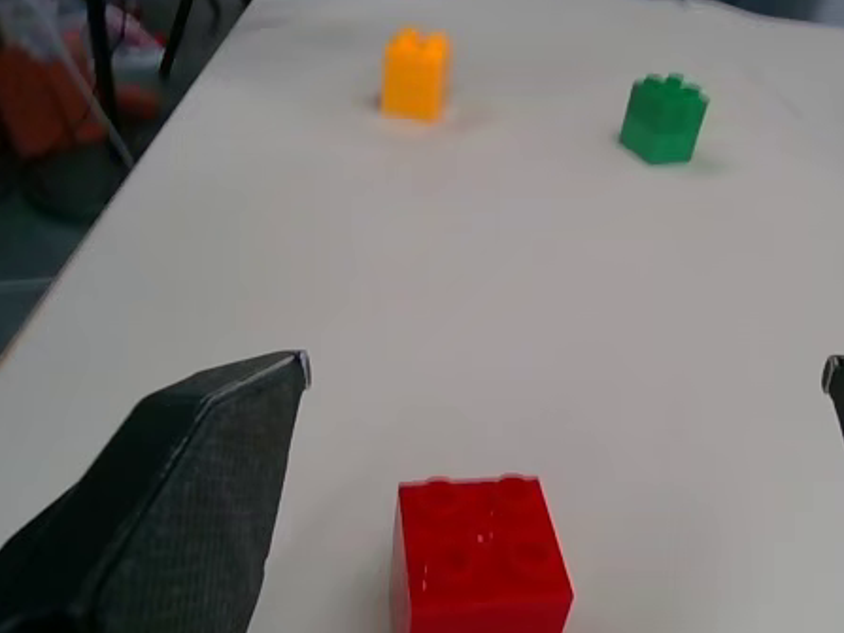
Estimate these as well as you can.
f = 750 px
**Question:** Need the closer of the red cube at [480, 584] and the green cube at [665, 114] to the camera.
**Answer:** The closer one is the red cube.

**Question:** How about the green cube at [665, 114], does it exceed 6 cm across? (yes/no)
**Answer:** no

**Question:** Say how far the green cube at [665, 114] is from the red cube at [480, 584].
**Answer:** ~30.8 cm

